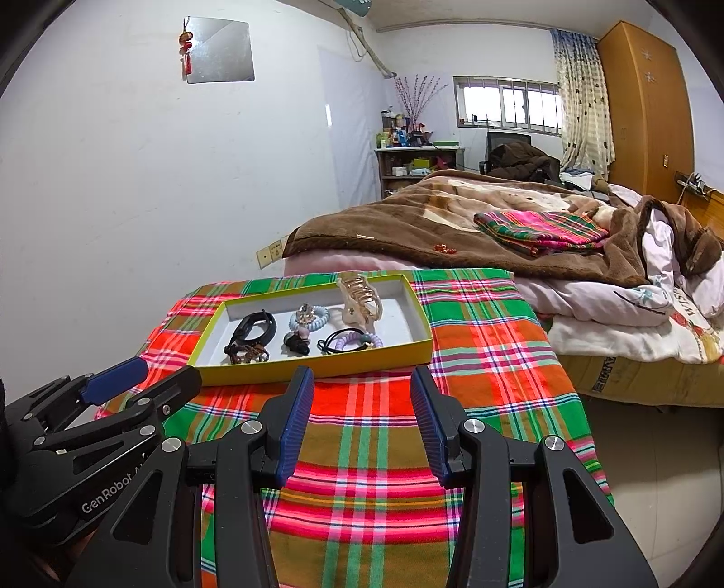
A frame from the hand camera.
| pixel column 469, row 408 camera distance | 8.9 in |
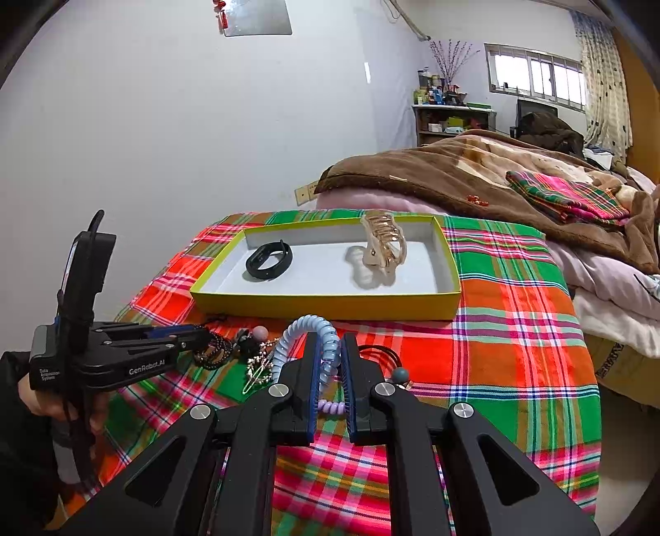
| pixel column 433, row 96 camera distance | 68.3 in |
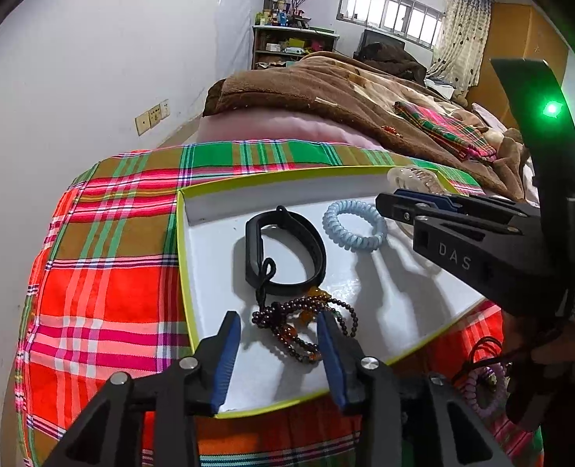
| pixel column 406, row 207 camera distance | 5.8 in |
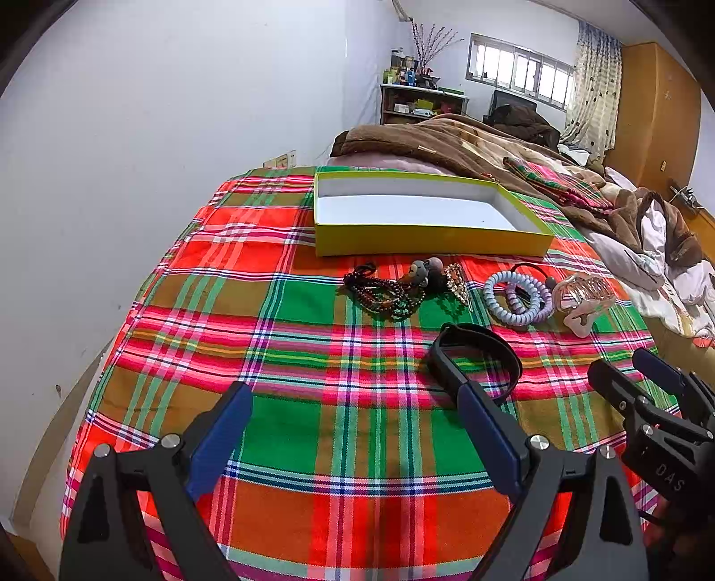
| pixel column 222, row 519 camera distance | 3.9 in |
